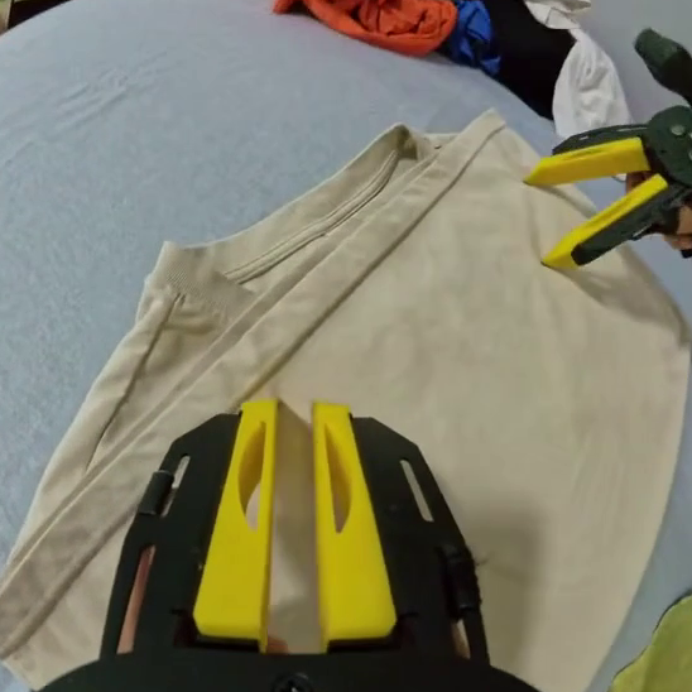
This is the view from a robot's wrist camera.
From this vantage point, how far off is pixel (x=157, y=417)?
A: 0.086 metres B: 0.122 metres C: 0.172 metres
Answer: C: 0.172 metres
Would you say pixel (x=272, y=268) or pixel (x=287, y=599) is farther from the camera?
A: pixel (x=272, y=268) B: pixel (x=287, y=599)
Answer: A: pixel (x=272, y=268)
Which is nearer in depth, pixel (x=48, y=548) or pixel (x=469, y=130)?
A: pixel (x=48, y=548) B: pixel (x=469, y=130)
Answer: A: pixel (x=48, y=548)
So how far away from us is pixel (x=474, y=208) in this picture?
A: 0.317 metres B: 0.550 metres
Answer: A: 0.317 metres
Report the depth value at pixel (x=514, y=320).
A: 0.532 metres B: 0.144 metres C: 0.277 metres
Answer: C: 0.277 metres
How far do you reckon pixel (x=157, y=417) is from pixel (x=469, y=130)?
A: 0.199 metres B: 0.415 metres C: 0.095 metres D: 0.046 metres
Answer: B: 0.415 metres
